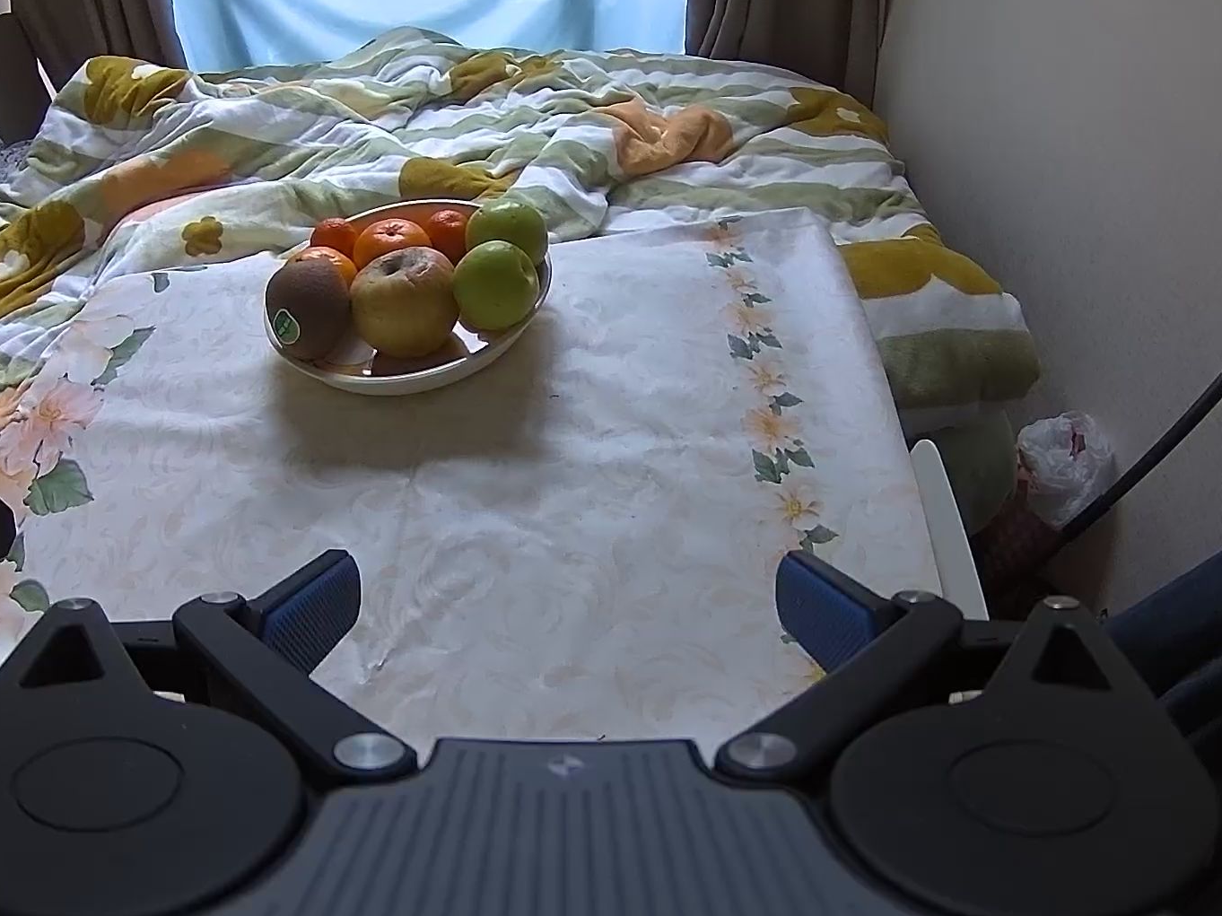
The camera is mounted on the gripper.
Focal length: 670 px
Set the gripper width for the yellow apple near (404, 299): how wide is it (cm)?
I'd put it at 6 centimeters.
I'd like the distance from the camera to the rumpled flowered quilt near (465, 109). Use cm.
The depth is 112 centimeters.
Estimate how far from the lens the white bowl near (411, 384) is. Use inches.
Depth: 15 inches.
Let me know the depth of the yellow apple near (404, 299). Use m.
The camera is 0.38 meters from the yellow apple near (404, 299).
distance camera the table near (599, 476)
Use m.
Close to 0.36 meters.
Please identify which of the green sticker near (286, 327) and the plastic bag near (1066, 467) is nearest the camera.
The green sticker, I think.
